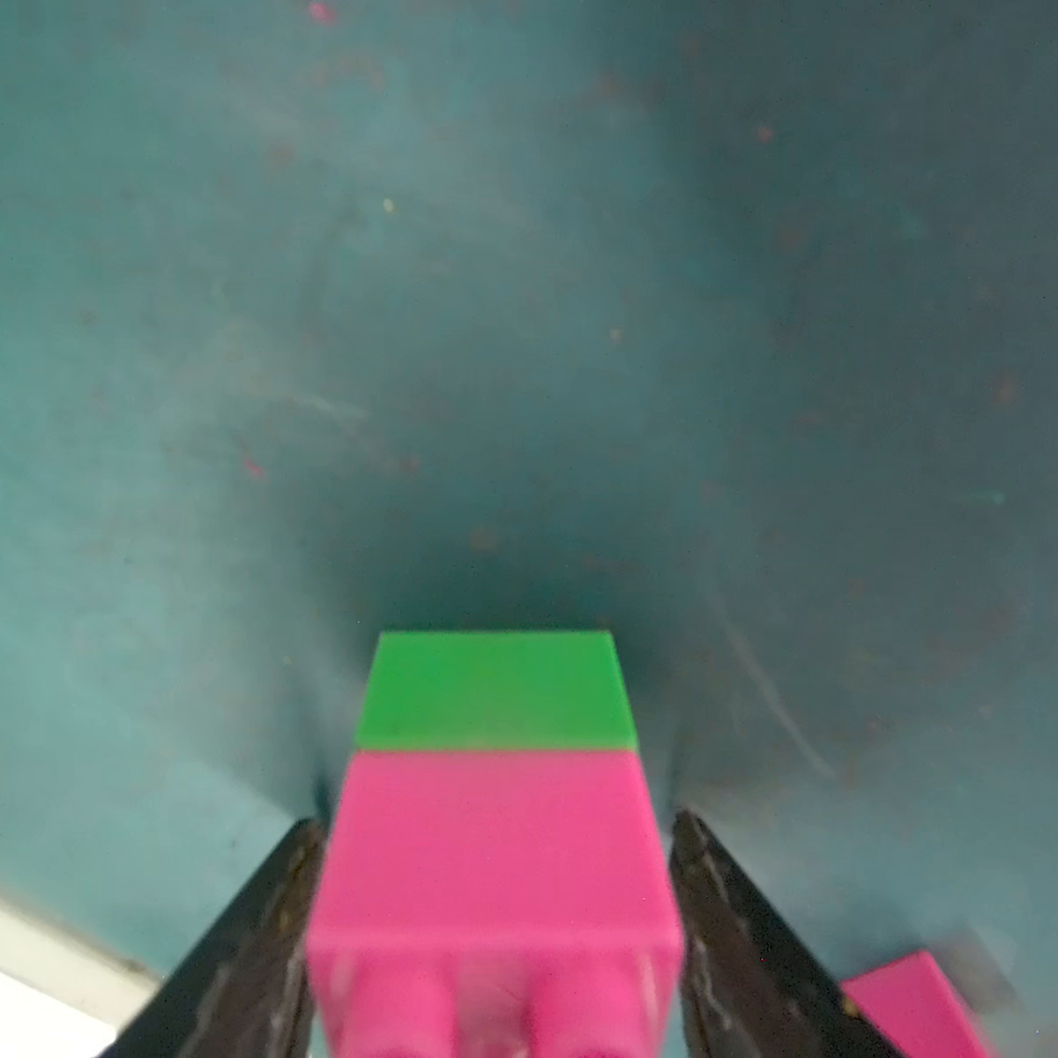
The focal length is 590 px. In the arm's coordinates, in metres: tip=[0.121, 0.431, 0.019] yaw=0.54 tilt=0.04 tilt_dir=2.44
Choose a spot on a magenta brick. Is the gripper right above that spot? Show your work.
Magenta brick: at (492, 871)
Where the gripper would land: (500, 834)
Offset right in the picture ≈ -0.002 m
Offset up in the picture ≈ 0.034 m, after correcting for the viewing angle (in raw pixels, the point is below the landing spot)
Picture right, in the arm's axes = (cos(yaw), sin(yaw)) = (cos(0.54), sin(0.54)) = (0.858, 0.514)
Picture up, in the arm's axes = (-sin(yaw), cos(yaw)) = (-0.514, 0.858)
Move = offset right × picture right + offset up × picture up = -0.002 × (0.858, 0.514) + 0.034 × (-0.514, 0.858) = (-0.019, 0.028) m
New position = tip + move = (0.121, 0.431) + (-0.019, 0.028) = (0.102, 0.459) m
Distance to move = √((-0.019)² + 0.028²) = 0.034 m
Lined up (within 0.02 m)? 0.034 ≥ 0.02, so no
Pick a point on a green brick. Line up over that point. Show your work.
Green brick: at (492, 693)
Where the gripper would land: (500, 834)
Offset right in the picture ≈ -0.002 m
Offset up in the picture ≈ 0.037 m
Picture right, in the arm's axes = (cos(yaw), sin(yaw)) = (cos(0.54), sin(0.54)) = (0.858, 0.514)
Picture up, in the arm's axes = (-sin(yaw), cos(yaw)) = (-0.514, 0.858)
Move = offset right × picture right + offset up × picture up = -0.002 × (0.858, 0.514) + 0.037 × (-0.514, 0.858) = (-0.021, 0.031) m
New position = tip + move = (0.121, 0.431) + (-0.021, 0.031) = (0.100, 0.462) m
Distance to move = √((-0.021)² + 0.031²) = 0.037 m
Already lined up (within 0.02 m)? 0.037 ≥ 0.02, so no
